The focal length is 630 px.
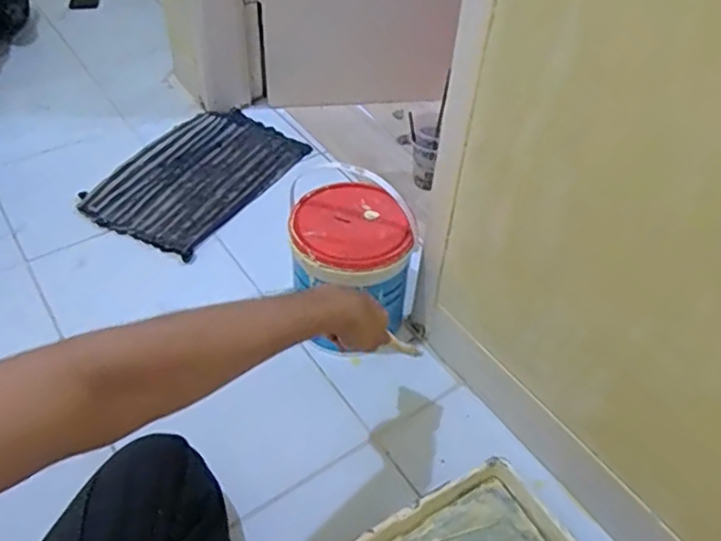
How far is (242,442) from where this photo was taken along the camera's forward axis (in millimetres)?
824

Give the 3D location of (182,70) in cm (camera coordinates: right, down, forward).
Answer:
(-38.4, -43.0, 135.3)

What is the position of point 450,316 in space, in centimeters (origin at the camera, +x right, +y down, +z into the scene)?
(12.7, 6.5, 89.0)

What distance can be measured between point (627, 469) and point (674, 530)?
0.234 ft

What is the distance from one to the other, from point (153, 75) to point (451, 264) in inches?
47.04

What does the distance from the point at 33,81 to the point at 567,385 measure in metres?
1.445

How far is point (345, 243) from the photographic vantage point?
33.24 inches

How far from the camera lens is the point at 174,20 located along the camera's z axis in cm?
130.2

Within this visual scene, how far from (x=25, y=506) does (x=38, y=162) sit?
776 millimetres

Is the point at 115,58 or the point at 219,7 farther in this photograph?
the point at 115,58

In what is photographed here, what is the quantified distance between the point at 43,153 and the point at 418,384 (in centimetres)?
92.8

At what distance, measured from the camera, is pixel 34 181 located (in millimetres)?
1207

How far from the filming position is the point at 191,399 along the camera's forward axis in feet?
1.562

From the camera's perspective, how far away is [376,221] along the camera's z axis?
2.895 feet

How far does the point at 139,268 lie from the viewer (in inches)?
42.20

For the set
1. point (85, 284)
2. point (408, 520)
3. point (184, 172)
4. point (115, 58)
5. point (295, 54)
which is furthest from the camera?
point (115, 58)

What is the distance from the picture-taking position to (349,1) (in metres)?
1.335

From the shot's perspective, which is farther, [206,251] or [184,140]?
[184,140]

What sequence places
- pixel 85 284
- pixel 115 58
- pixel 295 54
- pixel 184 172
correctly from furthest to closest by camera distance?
pixel 115 58 → pixel 295 54 → pixel 184 172 → pixel 85 284

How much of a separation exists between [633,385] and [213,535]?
0.467 meters

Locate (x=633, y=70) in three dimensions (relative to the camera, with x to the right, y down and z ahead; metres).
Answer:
(0.222, -0.162, 0.516)

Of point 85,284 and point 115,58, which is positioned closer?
point 85,284

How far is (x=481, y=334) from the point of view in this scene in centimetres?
85.1
